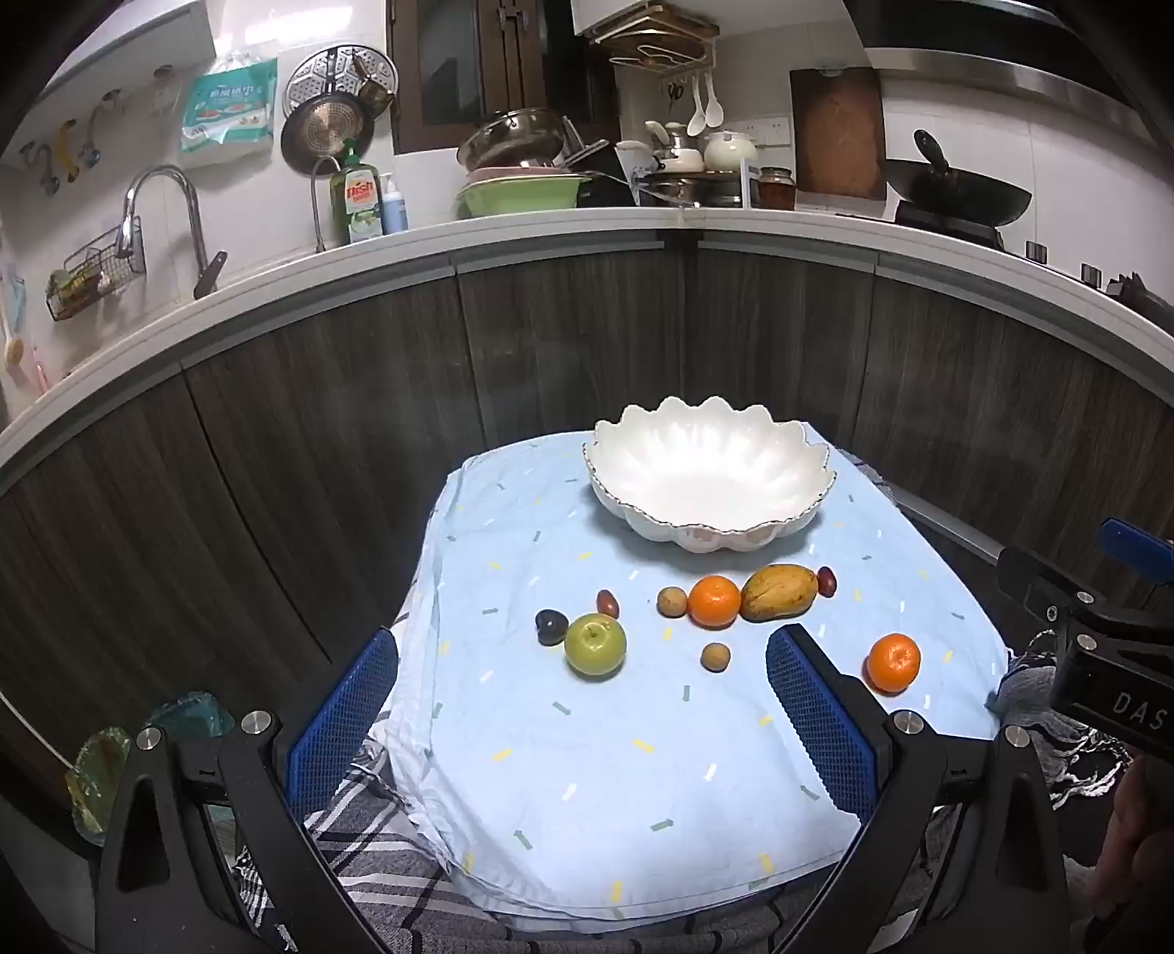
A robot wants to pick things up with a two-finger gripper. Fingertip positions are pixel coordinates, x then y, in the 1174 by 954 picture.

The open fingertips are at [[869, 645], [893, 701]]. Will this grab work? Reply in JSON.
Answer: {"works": true}

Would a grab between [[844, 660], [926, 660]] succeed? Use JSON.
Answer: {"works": true}

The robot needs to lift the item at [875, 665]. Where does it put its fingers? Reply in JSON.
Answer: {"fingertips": [[858, 648], [919, 692]]}

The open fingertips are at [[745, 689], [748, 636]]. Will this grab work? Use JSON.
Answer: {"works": false, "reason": "misses"}

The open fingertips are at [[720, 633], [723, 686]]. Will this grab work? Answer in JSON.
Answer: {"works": true}

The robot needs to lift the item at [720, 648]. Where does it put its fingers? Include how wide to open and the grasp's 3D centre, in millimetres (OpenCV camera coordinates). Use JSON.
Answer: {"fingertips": [[693, 655], [738, 659]], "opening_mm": 38, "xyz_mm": [108, 129, 337]}

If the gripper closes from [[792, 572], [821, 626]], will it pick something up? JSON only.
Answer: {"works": false, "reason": "off_balance"}

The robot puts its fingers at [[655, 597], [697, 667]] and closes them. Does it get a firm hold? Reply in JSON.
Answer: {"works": false, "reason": "slips"}

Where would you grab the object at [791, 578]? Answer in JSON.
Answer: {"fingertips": [[745, 575], [768, 625]]}

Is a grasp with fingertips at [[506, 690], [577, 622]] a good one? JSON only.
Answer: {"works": false, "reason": "slips"}

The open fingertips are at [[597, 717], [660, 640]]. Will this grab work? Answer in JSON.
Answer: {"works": false, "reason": "misses"}

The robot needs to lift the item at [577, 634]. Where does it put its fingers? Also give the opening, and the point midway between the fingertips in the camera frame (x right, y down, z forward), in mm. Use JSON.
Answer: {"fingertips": [[554, 659], [639, 650]], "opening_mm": 68, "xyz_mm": [12, 125, 344]}

